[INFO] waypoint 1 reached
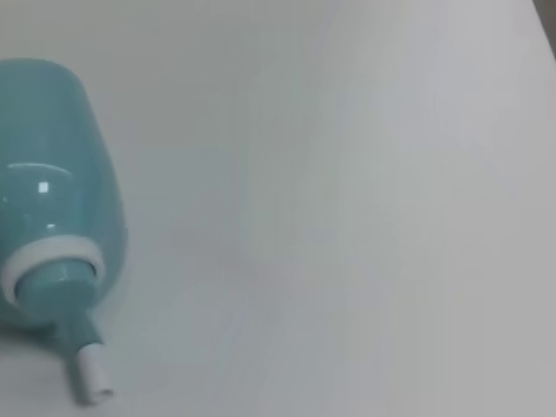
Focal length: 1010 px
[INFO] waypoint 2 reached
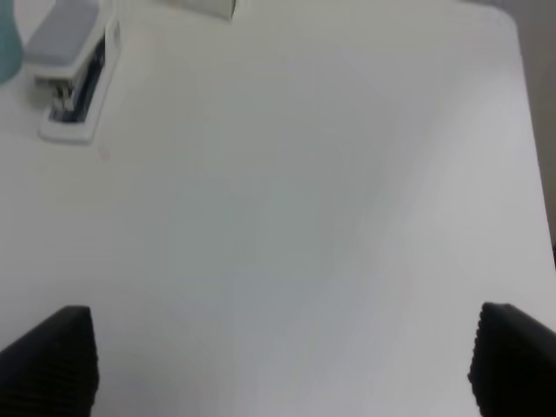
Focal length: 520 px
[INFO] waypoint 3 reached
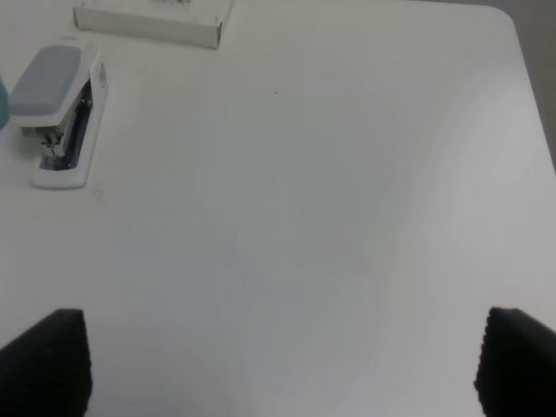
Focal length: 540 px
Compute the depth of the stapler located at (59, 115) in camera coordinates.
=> 40.7 centimetres
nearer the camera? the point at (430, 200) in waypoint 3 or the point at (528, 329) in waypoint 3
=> the point at (528, 329) in waypoint 3
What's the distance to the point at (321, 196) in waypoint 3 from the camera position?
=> 45.6 centimetres
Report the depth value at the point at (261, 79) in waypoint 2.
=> 52.0 centimetres
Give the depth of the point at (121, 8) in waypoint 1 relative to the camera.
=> 50.6 centimetres
